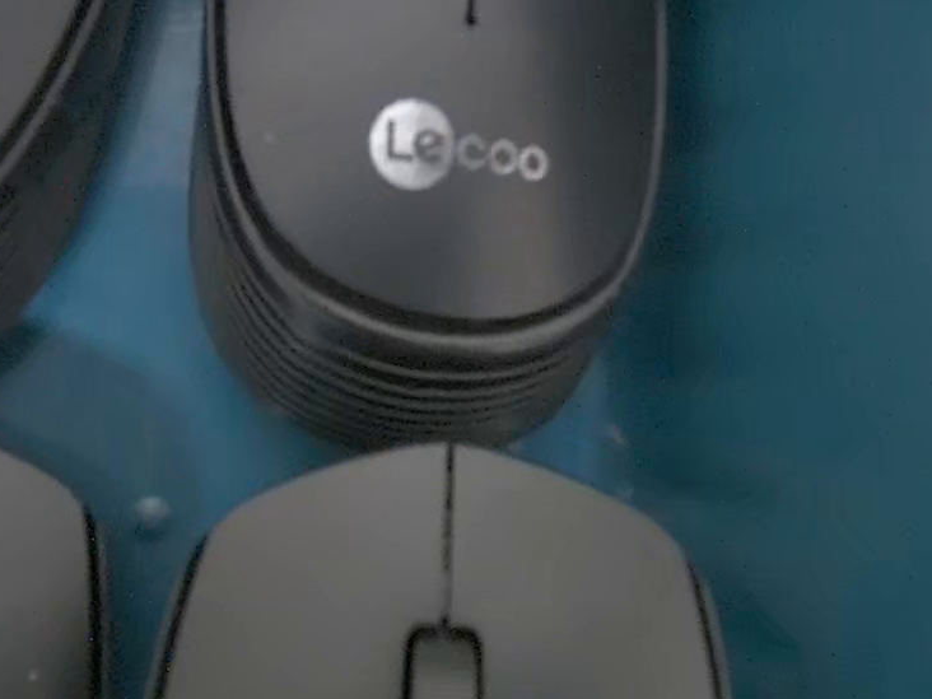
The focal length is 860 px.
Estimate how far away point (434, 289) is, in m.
0.10
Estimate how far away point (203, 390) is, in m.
0.12
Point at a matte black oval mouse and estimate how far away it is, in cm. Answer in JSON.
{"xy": [425, 186], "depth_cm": 10.0}
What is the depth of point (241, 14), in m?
0.10
